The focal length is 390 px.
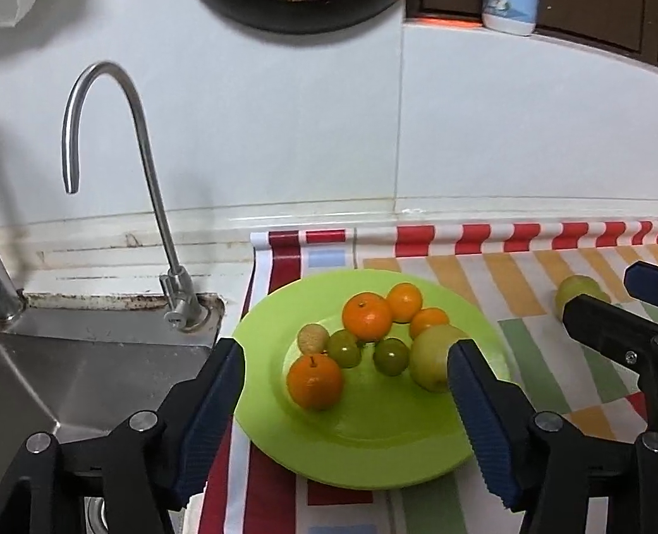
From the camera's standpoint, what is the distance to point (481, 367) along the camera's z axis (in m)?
0.099

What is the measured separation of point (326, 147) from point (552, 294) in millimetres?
280

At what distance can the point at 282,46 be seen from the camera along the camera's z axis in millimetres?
309

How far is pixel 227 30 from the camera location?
0.973ft

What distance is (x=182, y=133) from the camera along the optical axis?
35.5 cm

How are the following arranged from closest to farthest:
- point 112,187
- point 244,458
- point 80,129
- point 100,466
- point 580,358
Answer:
point 100,466, point 244,458, point 580,358, point 80,129, point 112,187

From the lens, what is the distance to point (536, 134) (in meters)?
0.362

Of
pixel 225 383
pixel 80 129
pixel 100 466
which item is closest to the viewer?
pixel 100 466

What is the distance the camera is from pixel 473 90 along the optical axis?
336mm

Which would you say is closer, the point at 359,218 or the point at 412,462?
the point at 412,462

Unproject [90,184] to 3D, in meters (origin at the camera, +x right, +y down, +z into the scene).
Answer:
(-0.276, -0.091, 0.380)

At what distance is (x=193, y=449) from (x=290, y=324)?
0.814 feet

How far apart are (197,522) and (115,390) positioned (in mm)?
160

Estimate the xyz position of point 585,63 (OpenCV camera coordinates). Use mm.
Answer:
(276, -217, 308)

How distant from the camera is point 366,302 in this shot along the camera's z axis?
0.304 metres

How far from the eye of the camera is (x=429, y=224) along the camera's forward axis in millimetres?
404

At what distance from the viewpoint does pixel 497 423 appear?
7.8cm

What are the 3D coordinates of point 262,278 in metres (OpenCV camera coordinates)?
(-0.069, 0.012, 0.400)

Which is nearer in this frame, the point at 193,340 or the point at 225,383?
the point at 225,383

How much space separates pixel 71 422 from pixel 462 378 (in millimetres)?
337

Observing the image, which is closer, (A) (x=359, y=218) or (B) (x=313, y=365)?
(B) (x=313, y=365)

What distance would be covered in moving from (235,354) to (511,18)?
0.390 m

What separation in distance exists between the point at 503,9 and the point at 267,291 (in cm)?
37.4
